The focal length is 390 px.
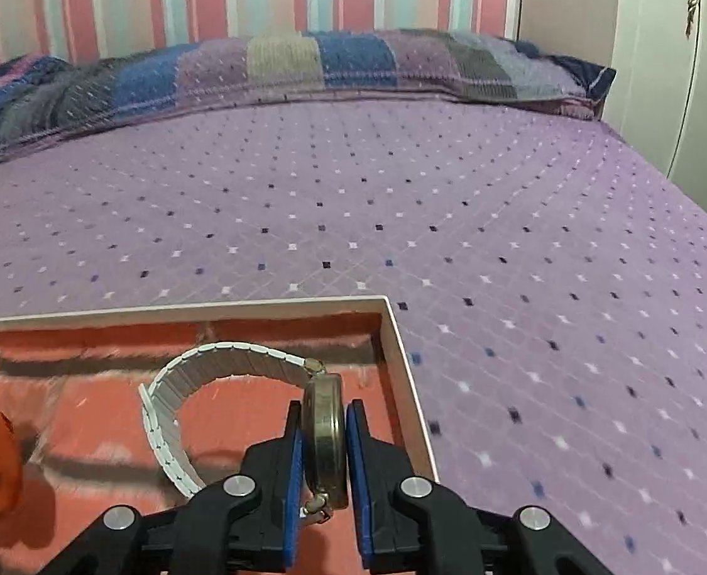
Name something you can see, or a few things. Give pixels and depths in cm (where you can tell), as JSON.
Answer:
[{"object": "white wardrobe", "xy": [698, 42]}, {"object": "tray", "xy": [403, 369], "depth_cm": 20.7}, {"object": "wristwatch", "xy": [324, 438], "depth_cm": 9.5}]

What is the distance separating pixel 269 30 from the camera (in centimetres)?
117.2

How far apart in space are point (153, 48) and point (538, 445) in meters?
1.612

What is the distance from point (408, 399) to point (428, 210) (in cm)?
24.8

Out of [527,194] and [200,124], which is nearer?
[527,194]

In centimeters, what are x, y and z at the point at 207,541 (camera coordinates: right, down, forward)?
(-2.5, 4.5, 5.4)

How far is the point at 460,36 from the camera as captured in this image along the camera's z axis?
1.022m

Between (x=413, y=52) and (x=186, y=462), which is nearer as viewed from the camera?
(x=186, y=462)

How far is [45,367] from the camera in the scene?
0.214m

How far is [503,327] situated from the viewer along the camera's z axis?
0.887ft

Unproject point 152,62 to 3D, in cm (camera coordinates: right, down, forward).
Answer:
(-46.4, -55.4, 72.9)

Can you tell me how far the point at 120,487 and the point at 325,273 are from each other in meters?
0.214

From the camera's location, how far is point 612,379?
23.2cm

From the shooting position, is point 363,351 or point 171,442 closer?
point 171,442

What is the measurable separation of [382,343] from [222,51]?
2.689 ft

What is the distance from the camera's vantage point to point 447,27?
1.217 m

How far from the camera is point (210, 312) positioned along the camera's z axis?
23.3 cm

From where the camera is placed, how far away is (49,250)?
1.091ft
